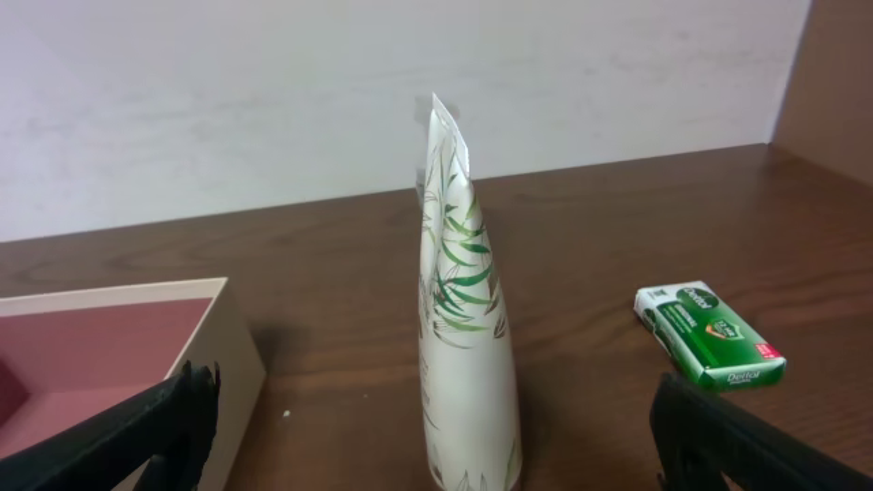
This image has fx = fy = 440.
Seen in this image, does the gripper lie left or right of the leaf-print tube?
Left.

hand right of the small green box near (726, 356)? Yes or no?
No.

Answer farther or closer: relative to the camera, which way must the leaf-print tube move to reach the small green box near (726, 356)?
Farther.

